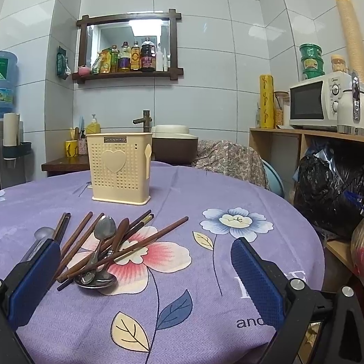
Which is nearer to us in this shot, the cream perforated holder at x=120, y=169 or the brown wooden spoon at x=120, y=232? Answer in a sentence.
Between the brown wooden spoon at x=120, y=232 and the cream perforated holder at x=120, y=169, the nearer to the camera turns out to be the brown wooden spoon.
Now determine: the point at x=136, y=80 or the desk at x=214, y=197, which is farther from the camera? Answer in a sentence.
Of the point at x=136, y=80 and the desk at x=214, y=197, the more remote from the camera is the point at x=136, y=80.
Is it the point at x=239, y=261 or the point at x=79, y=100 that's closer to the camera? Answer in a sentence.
Of the point at x=239, y=261 and the point at x=79, y=100, the shallower in depth is the point at x=239, y=261.
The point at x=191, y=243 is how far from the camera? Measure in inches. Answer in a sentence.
In camera coordinates, the point at x=191, y=243 has a depth of 12.2 in.
